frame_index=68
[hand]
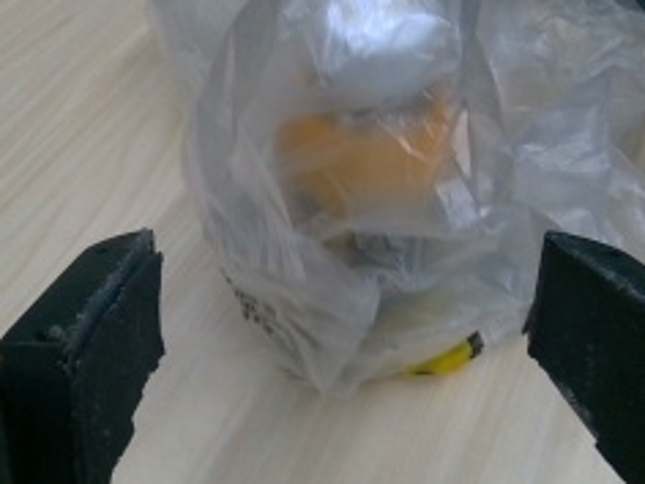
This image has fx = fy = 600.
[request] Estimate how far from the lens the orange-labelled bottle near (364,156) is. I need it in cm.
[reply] 16.3 cm
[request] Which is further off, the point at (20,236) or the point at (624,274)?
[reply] the point at (20,236)
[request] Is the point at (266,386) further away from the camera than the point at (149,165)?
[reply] no
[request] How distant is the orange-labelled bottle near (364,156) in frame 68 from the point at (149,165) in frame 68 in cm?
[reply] 20.7 cm
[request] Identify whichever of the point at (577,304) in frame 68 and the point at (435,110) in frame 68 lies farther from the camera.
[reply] the point at (435,110) in frame 68
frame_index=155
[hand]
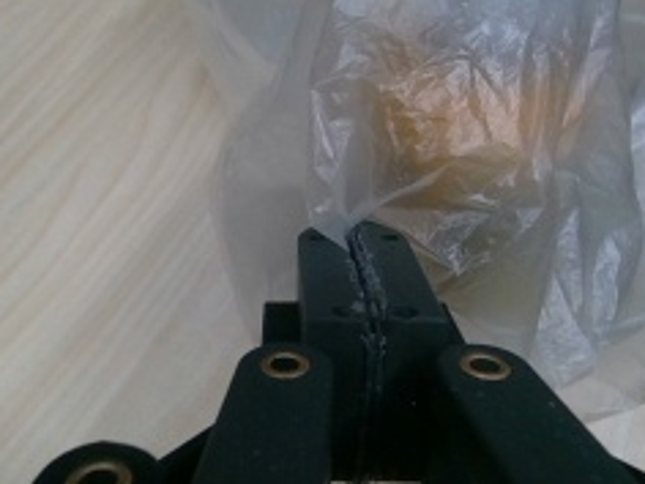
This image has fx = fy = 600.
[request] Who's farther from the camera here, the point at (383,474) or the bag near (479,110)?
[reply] the bag near (479,110)
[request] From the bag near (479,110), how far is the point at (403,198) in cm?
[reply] 2.9 cm
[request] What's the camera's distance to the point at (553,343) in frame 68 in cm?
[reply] 9.6 cm
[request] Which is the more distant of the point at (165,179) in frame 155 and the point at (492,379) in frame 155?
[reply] the point at (165,179) in frame 155
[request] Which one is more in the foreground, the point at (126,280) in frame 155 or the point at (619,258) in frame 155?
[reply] the point at (619,258) in frame 155
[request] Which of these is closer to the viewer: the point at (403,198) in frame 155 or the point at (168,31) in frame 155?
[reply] the point at (403,198) in frame 155
